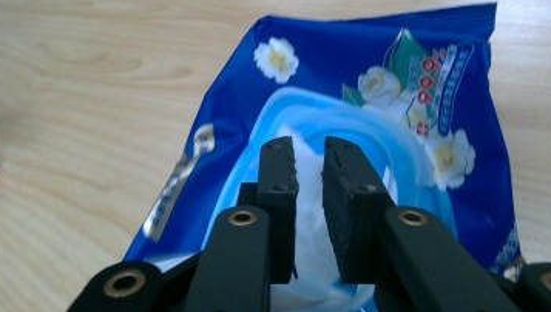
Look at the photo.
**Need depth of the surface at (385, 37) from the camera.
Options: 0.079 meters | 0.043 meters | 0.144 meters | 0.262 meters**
0.144 meters

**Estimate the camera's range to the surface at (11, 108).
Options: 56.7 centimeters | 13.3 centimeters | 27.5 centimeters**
27.5 centimeters

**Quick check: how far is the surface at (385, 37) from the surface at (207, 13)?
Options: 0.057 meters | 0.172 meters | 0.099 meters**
0.172 meters

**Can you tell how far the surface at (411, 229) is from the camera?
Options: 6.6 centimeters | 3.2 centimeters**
6.6 centimeters

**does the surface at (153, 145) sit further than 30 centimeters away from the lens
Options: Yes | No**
No

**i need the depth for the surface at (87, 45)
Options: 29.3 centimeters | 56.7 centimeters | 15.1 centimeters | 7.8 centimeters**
29.3 centimeters

